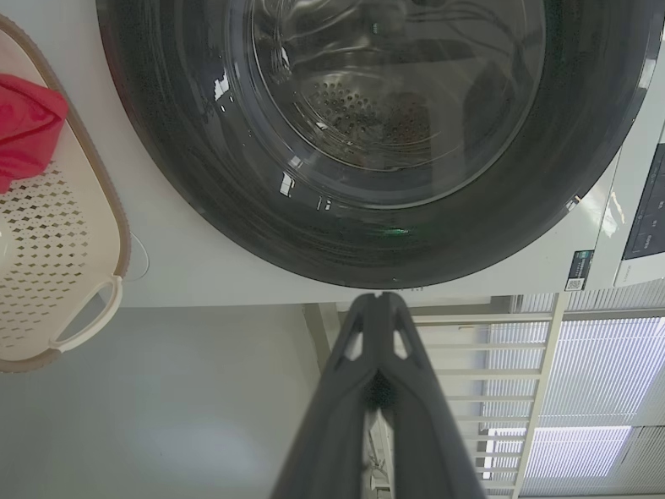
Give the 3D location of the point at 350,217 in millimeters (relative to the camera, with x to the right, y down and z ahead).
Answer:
(19, -35, 459)

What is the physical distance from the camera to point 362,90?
1.372 ft

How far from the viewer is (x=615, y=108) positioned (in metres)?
0.33

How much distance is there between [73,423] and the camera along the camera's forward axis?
1.944ft

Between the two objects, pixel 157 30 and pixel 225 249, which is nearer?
pixel 157 30

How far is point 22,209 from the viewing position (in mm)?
490

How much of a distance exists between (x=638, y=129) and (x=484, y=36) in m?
0.18

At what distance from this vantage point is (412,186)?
0.45m

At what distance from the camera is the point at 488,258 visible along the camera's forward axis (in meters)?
0.44

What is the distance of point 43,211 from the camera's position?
0.49 metres

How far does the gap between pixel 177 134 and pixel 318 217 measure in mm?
160

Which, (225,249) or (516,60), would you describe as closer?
(516,60)

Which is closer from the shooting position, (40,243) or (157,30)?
(157,30)

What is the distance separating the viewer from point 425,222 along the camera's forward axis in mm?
442

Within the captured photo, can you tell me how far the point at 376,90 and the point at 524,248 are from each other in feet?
0.75

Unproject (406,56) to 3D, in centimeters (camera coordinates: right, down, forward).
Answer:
(7.1, -18.8, 39.0)

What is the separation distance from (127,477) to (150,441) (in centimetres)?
7.2

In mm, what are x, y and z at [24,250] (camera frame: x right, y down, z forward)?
(-350, 1, 499)

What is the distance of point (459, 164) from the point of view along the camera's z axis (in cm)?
41.9

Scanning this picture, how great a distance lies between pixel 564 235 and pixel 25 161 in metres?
0.57

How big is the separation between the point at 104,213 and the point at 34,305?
0.12m
